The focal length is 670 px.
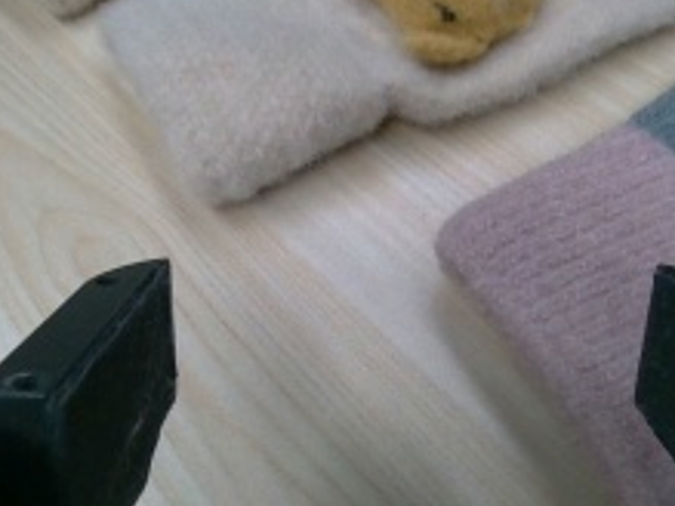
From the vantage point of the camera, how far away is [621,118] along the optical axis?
162mm

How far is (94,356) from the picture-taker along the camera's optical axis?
2.78 inches

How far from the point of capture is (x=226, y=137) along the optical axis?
5.92 inches

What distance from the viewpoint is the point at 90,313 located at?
0.259 feet

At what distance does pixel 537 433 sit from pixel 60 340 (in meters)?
0.09

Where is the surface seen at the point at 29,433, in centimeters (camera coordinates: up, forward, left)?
(-1.7, 6.3, 2.9)

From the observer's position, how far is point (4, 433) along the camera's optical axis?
0.06 m

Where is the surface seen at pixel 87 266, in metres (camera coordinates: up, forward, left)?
(-0.003, 0.158, 0.059)

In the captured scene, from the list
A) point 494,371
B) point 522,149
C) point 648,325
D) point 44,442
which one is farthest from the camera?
point 522,149

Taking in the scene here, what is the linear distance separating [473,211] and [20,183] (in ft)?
0.38

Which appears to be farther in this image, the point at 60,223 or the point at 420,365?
the point at 60,223

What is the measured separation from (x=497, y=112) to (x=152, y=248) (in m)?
0.09

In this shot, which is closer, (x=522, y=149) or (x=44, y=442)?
(x=44, y=442)

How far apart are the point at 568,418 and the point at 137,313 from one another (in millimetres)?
74

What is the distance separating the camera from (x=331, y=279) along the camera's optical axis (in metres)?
0.15

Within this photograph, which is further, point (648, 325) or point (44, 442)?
point (648, 325)

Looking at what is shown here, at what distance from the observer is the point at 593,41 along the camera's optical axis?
164mm

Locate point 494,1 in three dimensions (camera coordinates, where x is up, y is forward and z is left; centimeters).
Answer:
(5.8, 15.4, -3.6)

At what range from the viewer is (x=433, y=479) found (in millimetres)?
127

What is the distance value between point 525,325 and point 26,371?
0.08 m

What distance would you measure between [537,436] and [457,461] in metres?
0.02

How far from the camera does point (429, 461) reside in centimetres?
12.9

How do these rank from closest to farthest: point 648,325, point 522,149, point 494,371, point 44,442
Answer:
point 44,442, point 648,325, point 494,371, point 522,149
